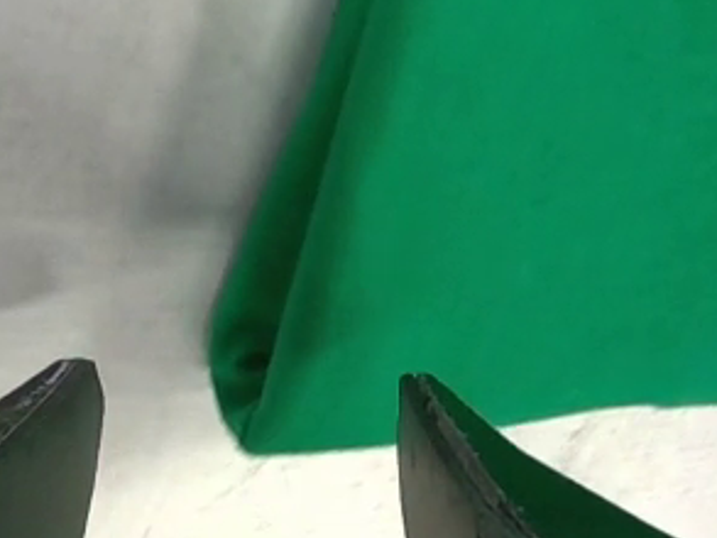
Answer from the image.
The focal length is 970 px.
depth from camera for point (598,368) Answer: Along the camera's viewing axis, point (598,368) is 23.0 cm out.
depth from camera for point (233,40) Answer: Along the camera's viewing axis, point (233,40) is 15.3 cm out.
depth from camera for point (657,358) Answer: Along the camera's viewing axis, point (657,358) is 24.3 cm out.
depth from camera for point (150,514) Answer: Along the camera's viewing axis, point (150,514) is 20.6 cm out.
